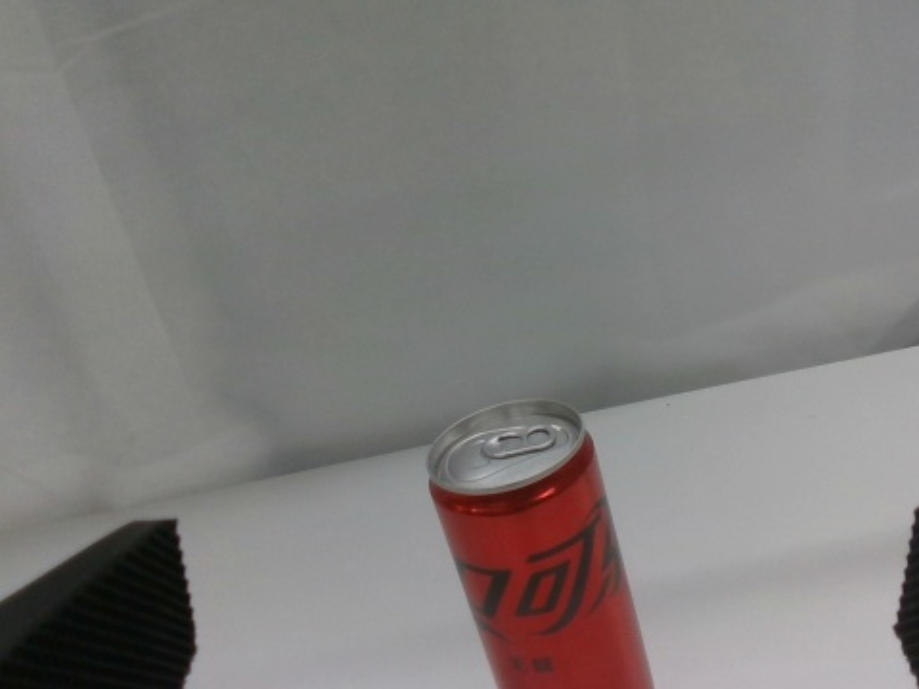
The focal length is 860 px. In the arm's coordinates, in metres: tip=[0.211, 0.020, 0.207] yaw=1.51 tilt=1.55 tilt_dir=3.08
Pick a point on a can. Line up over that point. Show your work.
Can: at (538, 546)
Going straight down, the gripper lands: below the image
Offset right in the image: about -0.018 m
Offset up in the image: about 0.123 m
Image right, in the arm's axes = (cos(yaw), sin(yaw)) = (cos(1.51), sin(1.51)) = (0.061, 0.998)
Image up, in the arm's axes = (-sin(yaw), cos(yaw)) = (-0.998, 0.061)
Move = offset right * image right + offset up * image up = -0.018 * (0.061, 0.998) + 0.123 * (-0.998, 0.061) = (-0.124, -0.010) m
New position = tip + move = (0.211, 0.020) + (-0.124, -0.010) = (0.087, 0.010) m
Length of the move = sqrt((-0.124)^2 + (-0.010)^2) = 0.124 m
Lined up already (within 0.02 m)? 0.124 >= 0.02, so no
